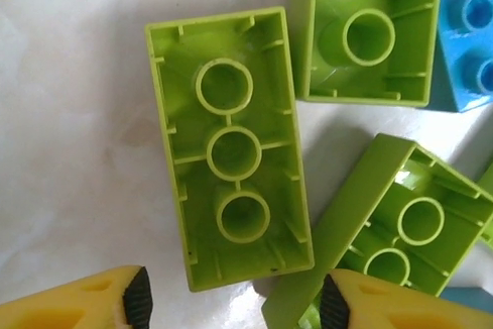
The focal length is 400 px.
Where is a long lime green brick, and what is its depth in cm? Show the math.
Position in the image: (220, 68)
Edges: (214, 16), (252, 277)
Apparent span = √((252 − 214)² + (277 − 16)²) = 264 px
Physical span ≈ 6.4 cm
Depth = focal length × physical span / apparent span = 400 × 6.4 / 264 = 9.7 cm
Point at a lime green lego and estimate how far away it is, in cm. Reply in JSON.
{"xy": [361, 18], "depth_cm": 9.7}
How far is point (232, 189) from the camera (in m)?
0.100
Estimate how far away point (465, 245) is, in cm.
11.2
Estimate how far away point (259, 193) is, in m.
0.102
